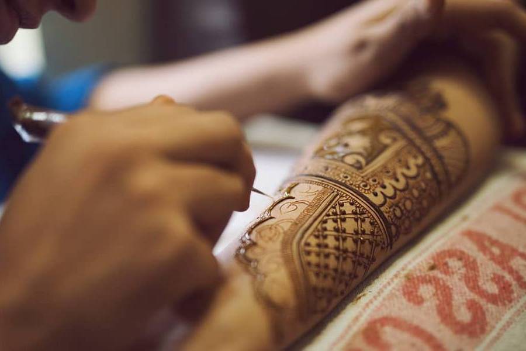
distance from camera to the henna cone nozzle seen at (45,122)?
28.5 centimeters
